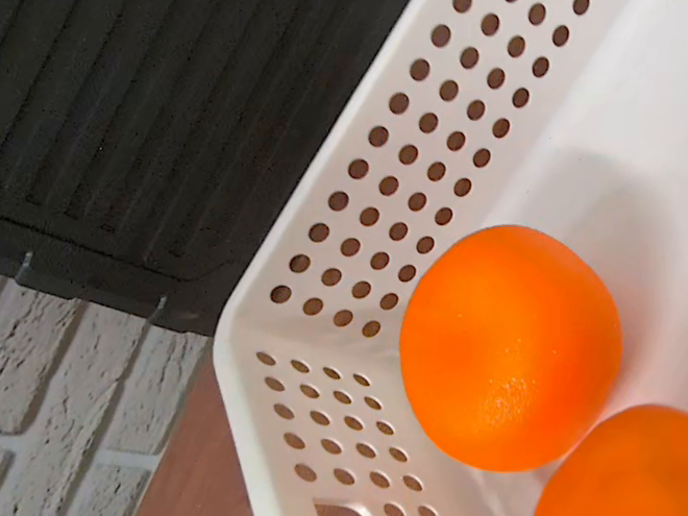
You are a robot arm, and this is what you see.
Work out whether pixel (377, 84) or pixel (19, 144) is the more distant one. Pixel (19, 144).
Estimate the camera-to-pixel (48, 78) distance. Roughly 37.3 centimetres.
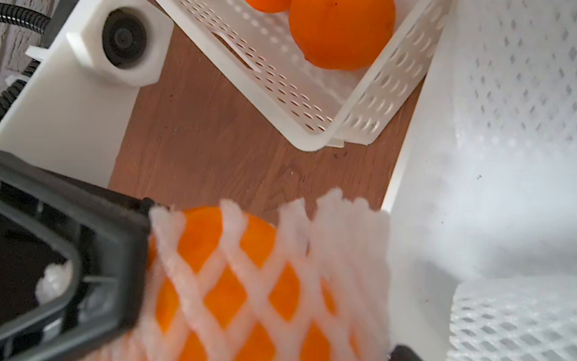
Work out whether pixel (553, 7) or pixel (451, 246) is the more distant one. Pixel (451, 246).
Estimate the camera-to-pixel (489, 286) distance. Roughly 24.5 centimetres.
